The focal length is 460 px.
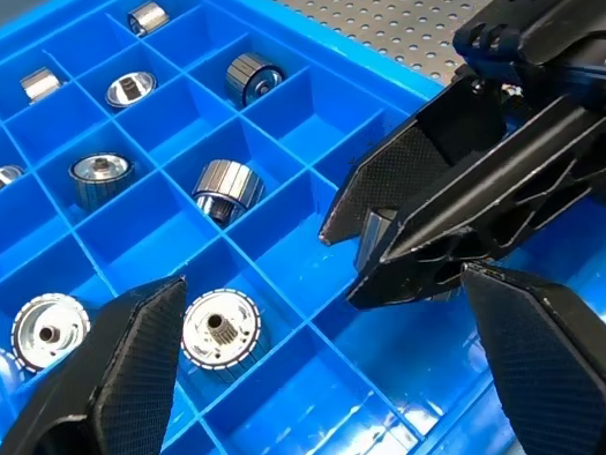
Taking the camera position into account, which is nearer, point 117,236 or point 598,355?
point 598,355

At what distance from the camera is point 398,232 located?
0.397 ft

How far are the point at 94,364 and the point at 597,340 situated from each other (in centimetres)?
7.5

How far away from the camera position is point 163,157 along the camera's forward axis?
0.927 ft

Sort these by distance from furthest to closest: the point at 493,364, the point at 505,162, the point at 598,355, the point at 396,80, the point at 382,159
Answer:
the point at 396,80 > the point at 382,159 > the point at 505,162 > the point at 493,364 > the point at 598,355

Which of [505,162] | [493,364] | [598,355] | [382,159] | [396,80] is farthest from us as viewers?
[396,80]

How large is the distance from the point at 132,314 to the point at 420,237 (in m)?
0.075

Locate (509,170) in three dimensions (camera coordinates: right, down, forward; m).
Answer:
(0.054, -0.015, 0.121)

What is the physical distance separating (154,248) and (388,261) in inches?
6.54

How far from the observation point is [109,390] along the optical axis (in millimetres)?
62

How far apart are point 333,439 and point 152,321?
0.141 meters

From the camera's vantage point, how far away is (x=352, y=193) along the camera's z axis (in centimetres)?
17.3

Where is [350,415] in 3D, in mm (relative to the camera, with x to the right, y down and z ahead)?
(20, 81, 198)

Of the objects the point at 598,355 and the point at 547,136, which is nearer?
the point at 598,355

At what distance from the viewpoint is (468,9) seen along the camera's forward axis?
0.388m

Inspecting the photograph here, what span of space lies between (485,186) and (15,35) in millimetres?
293

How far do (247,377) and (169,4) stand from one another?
28.4cm

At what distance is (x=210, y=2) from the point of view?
296 millimetres

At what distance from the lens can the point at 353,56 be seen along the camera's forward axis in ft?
0.745

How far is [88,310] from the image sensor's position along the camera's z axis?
0.683ft

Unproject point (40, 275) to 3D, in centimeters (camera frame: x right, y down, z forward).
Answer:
(-12.7, 2.3, 21.4)

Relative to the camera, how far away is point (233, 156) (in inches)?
10.34

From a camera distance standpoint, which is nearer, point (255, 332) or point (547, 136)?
point (547, 136)
